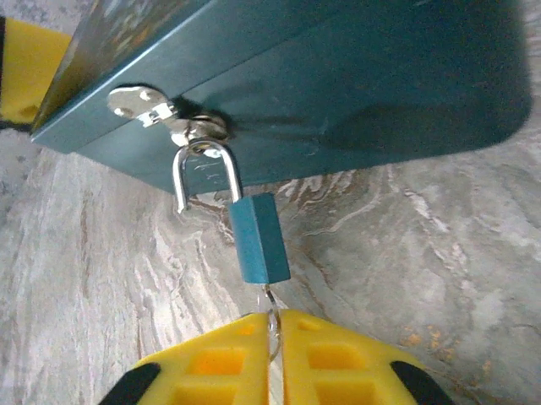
[request] Which is farther from the spot the photo was taken from, the spot at pixel (375,32) or the hasp at (156,110)?
[reply] the hasp at (156,110)
[request] Compare the spot at pixel (290,172) with the spot at pixel (281,278): which one is closer to the camera?
[reply] the spot at pixel (281,278)
[request] I need to know which of the spot at pixel (494,173) and the spot at pixel (159,178) is farther from the camera.
[reply] the spot at pixel (159,178)
